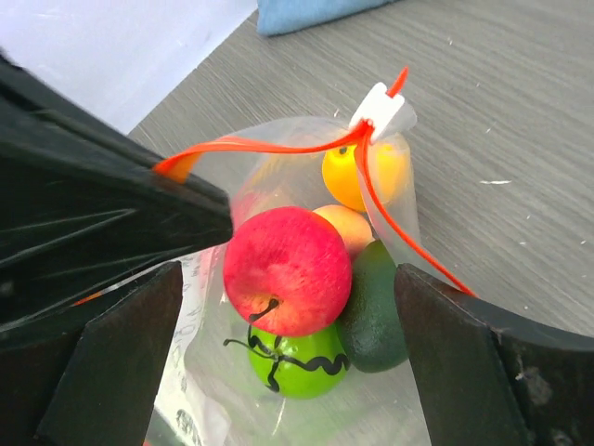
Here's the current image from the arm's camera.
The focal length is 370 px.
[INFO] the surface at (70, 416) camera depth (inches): 3.0
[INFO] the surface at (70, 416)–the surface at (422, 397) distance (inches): 3.9
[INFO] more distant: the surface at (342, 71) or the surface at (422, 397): surface at (342, 71)
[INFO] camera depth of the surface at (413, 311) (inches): 5.0
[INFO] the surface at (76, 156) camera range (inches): 3.8
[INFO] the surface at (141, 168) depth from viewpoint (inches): 4.4
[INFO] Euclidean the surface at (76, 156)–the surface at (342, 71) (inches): 15.9
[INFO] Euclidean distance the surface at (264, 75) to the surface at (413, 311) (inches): 17.2
